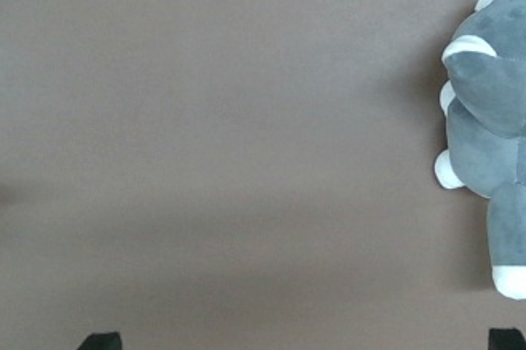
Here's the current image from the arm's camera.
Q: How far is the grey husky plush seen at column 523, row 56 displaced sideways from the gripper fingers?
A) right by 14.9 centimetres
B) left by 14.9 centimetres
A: A
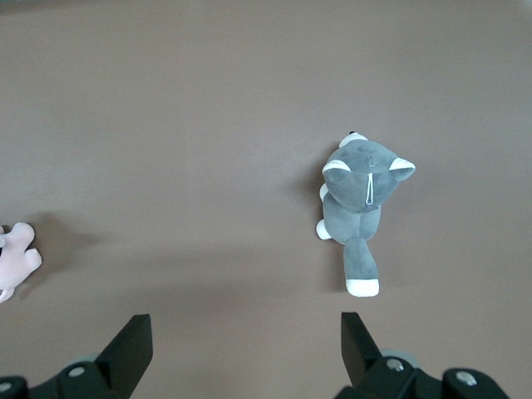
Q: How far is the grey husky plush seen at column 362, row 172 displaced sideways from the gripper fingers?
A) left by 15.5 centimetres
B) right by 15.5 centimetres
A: B
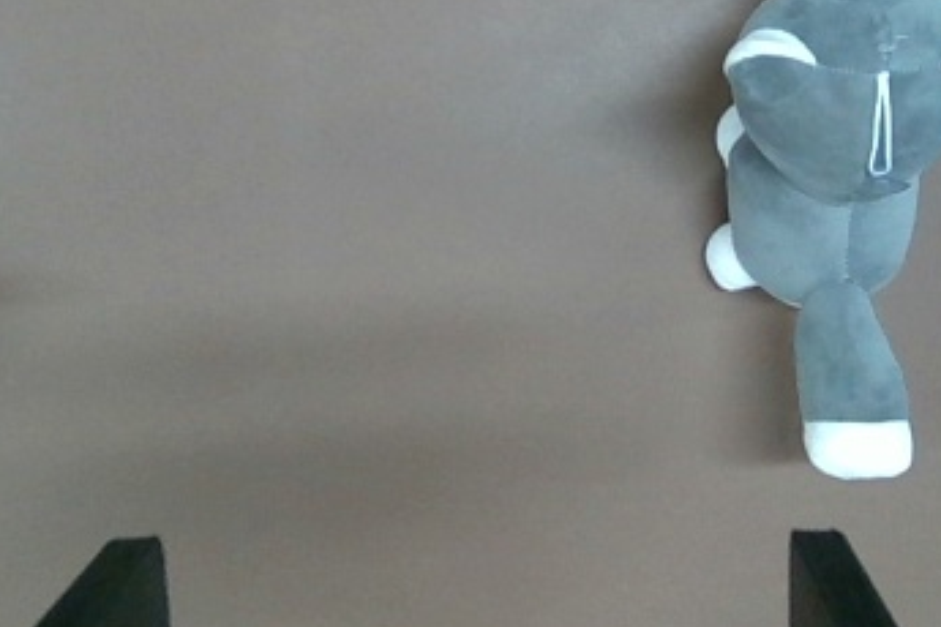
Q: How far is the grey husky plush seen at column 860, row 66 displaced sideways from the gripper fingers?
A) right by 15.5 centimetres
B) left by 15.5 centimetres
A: A
